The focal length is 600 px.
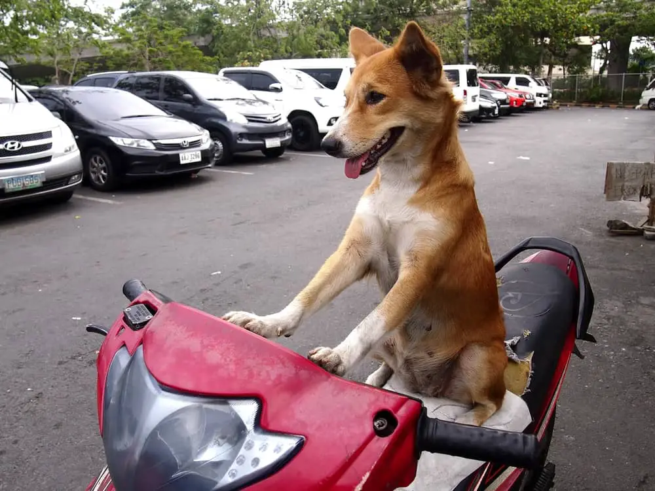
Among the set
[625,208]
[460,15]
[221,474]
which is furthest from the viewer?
[460,15]

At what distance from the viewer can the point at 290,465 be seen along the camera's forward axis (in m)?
1.09

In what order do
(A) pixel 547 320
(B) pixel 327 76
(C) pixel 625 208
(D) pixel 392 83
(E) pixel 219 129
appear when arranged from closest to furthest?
(D) pixel 392 83, (A) pixel 547 320, (C) pixel 625 208, (E) pixel 219 129, (B) pixel 327 76

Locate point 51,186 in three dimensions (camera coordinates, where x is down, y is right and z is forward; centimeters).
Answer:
(-75, -351, 756)

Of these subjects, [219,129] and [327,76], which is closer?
[219,129]

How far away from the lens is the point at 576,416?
3.13 m

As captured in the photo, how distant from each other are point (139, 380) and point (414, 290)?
87cm

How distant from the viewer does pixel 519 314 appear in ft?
8.41

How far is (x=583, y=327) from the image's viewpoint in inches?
94.0

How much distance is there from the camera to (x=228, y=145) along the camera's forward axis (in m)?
11.5

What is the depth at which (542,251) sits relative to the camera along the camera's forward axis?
10.2ft

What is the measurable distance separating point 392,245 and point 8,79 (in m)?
8.23

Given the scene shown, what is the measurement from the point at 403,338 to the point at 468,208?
0.50 meters

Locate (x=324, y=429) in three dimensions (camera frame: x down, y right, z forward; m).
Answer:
(0.35, -0.01, 1.13)

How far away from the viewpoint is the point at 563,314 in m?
2.55

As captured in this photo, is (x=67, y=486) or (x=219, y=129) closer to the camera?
(x=67, y=486)

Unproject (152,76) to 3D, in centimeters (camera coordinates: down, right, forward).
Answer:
(-362, -377, 1279)

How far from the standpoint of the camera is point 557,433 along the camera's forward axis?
2.98 meters

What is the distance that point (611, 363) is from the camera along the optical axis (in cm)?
367

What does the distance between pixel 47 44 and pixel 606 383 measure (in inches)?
1050

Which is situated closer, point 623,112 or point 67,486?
point 67,486

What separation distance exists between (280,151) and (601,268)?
8312 millimetres

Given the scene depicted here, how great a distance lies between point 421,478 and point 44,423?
2236 millimetres
